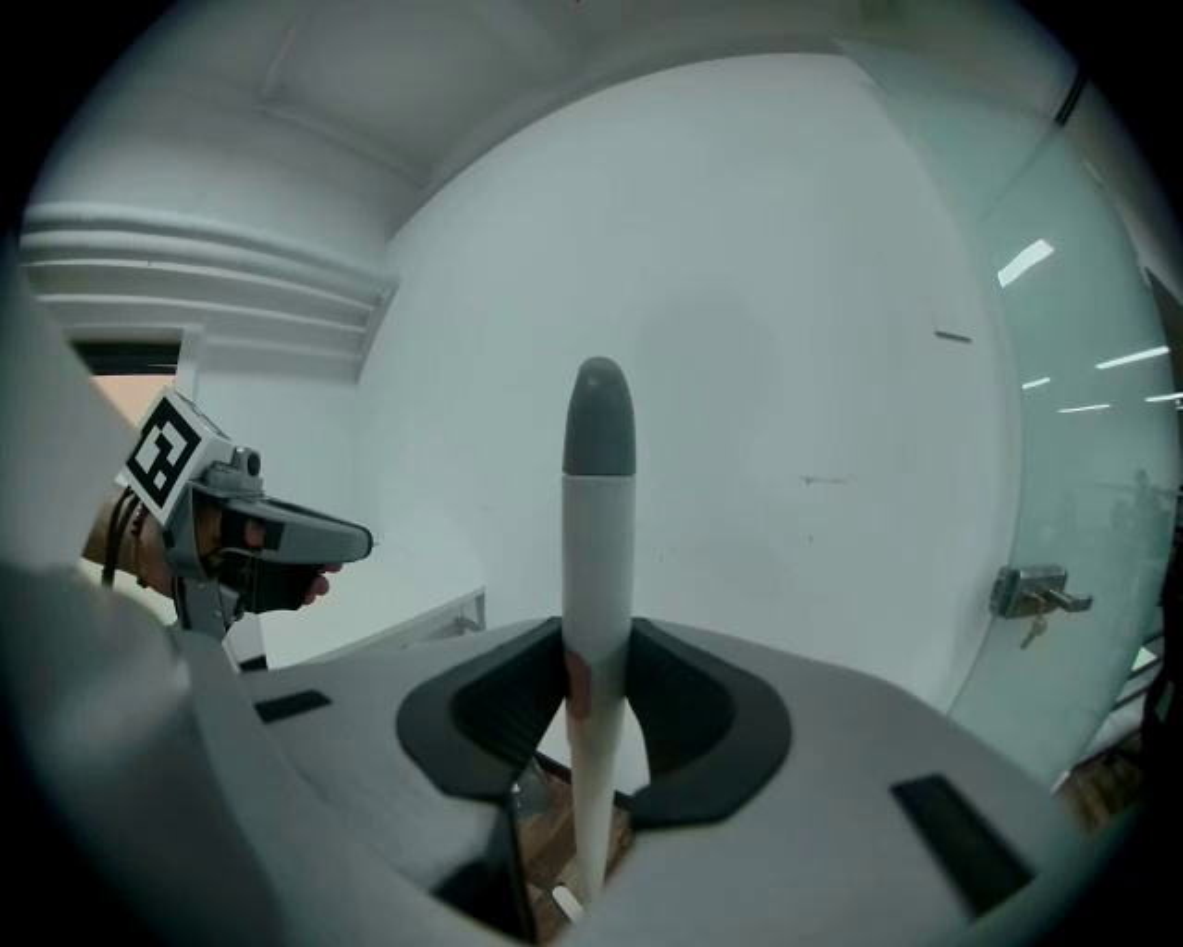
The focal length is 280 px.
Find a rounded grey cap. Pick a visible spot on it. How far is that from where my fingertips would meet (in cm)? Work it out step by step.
Where the fingertips would meet: at (577, 609), depth ≈ 10.7 cm
Rounded grey cap: at (601, 424), depth ≈ 8.4 cm
Forward = object depth - fingertip depth = 8.4 - 10.7 = -2.3 cm
Right of the fingertips ≈ 0.9 cm
Down from the fingertips ≈ -6.9 cm
Straight-line distance = √(forward² + right² + down²) = √((-2.3)² + 0.9² + (-6.9)²) = 7.3 cm
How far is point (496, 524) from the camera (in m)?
0.759
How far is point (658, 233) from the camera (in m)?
0.489
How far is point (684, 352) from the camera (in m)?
0.492
